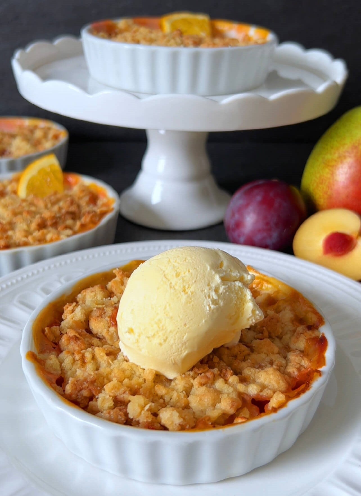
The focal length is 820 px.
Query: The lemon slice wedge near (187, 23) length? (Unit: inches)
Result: 1.4
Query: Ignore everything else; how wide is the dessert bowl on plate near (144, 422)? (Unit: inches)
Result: 4.8
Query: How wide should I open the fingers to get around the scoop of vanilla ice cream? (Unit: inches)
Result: 1.9
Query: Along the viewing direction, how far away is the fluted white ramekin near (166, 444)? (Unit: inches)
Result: 12.5
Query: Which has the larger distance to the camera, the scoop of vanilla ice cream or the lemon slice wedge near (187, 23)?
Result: lemon slice wedge
